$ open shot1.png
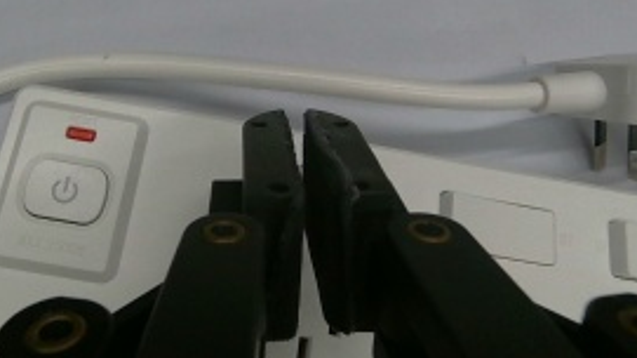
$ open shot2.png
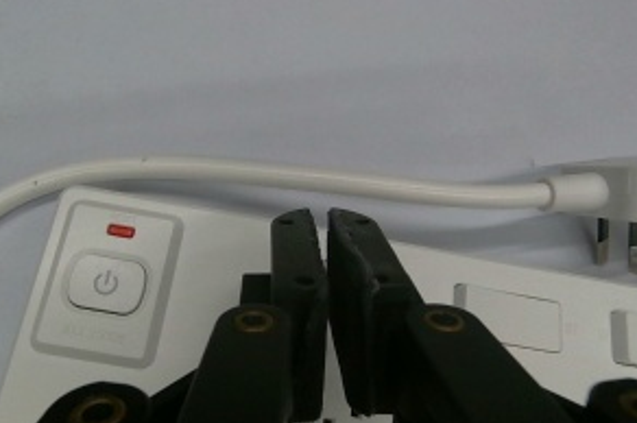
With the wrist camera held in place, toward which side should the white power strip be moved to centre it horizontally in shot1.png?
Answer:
Left
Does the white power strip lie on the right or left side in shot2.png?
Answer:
Right
